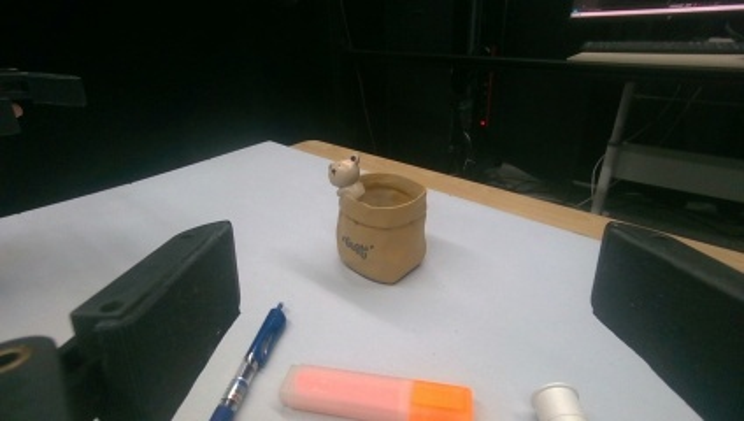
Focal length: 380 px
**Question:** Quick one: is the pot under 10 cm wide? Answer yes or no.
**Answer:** Yes.

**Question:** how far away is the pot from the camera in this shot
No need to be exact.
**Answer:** Around 31 cm.

